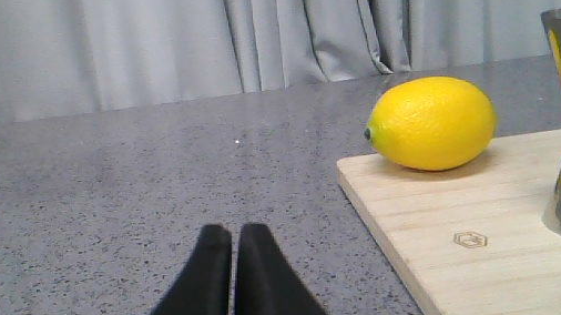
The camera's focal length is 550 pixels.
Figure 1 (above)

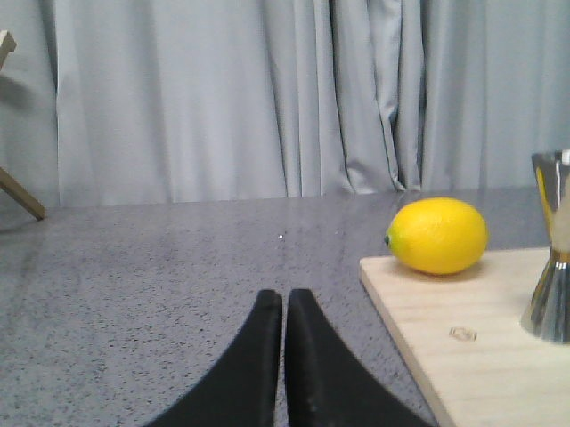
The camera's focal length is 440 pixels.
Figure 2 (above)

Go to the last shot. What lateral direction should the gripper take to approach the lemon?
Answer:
right
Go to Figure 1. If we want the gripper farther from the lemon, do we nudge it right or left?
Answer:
left
